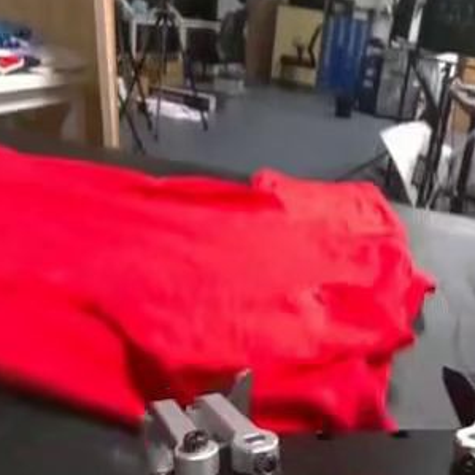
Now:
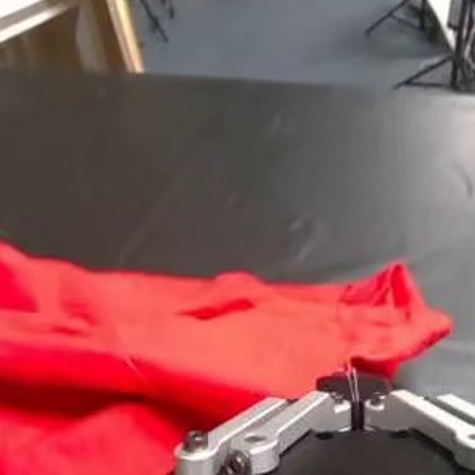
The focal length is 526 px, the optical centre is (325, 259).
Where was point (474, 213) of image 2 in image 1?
[446, 304]
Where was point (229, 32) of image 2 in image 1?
[207, 163]
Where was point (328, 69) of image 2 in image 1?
hidden
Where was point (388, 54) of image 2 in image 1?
hidden
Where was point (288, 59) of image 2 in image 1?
hidden
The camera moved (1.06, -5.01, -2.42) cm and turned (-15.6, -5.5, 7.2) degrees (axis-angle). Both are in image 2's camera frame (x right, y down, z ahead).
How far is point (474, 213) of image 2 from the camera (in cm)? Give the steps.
In image 1: (446, 304)
Lens distortion: small
Without the rotation = (446, 304) rotated by (15.6, 5.5, -7.2) degrees = (499, 139)
Parallax in y = 139 − 213 = -74 px
Pixels from centre = 139 − 259 = -120 px
Depth = (focal length × move down − pixels from centre × move ahead) / parallax = (526 × (-5.01) − (-120) × (-2.42)) / (-74) = (-2635.26 − 290.4) / (-74) = -2925.66 / (-74) = 39.5 cm
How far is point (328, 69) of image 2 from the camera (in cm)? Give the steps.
In image 1: hidden, so can't triangulate
Depth by eye ≈ 279.3 cm
